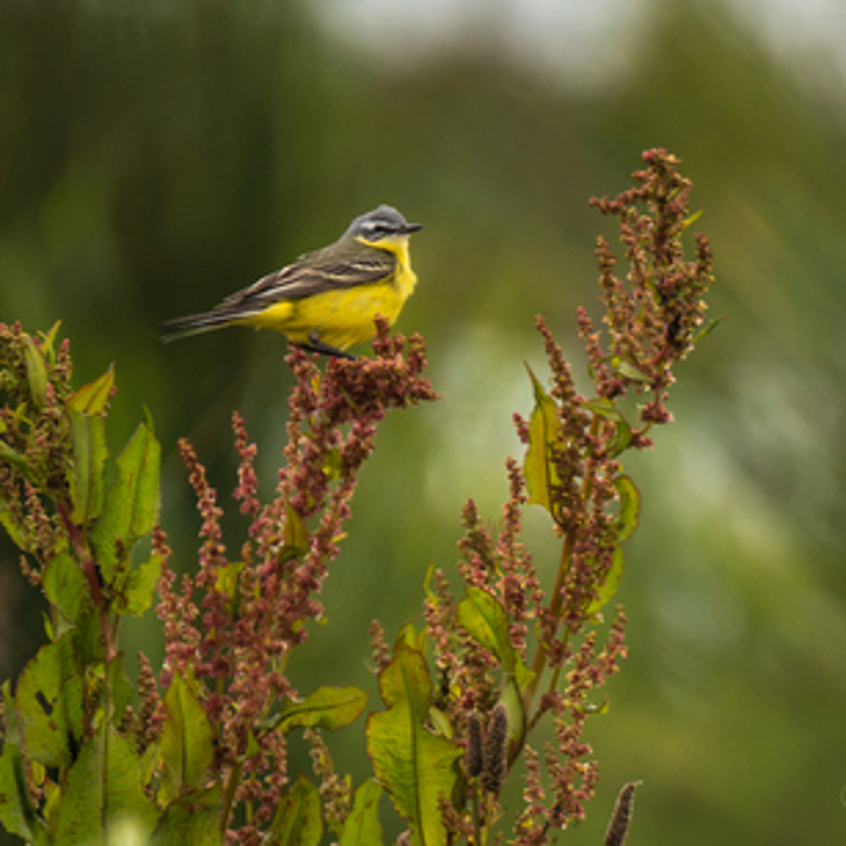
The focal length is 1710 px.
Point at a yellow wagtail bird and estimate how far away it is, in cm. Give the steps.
Position in the image: (326, 290)
Edge pixels: (163, 340), (423, 227)
Span in pixels = √((423 - 163)² + (340 - 227)²) = 283 px
Real span ≈ 14.5 cm
Depth = focal length × real span / span in pixels = 1710 × 14.5 / 283 = 87.6 cm
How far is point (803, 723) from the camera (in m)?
0.868
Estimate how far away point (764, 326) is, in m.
0.841
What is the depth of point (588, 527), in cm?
50.0
